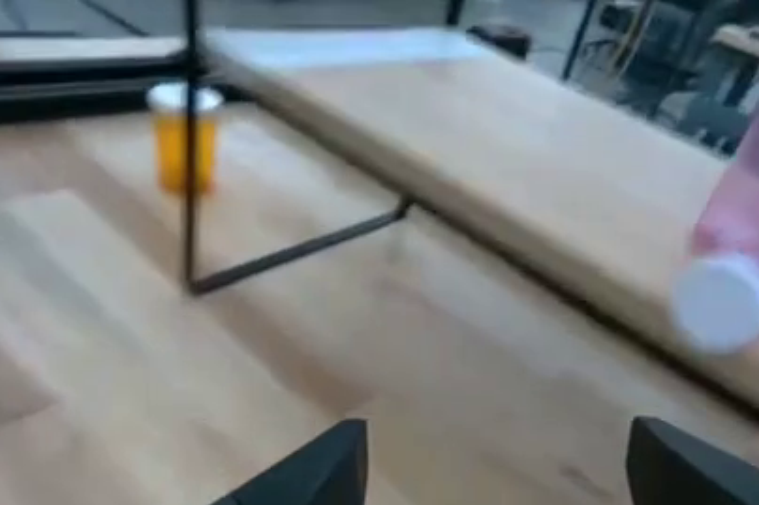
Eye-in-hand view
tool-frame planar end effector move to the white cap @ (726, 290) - 6.9 cm right; 0.9 cm up
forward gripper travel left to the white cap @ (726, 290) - 6.9 cm
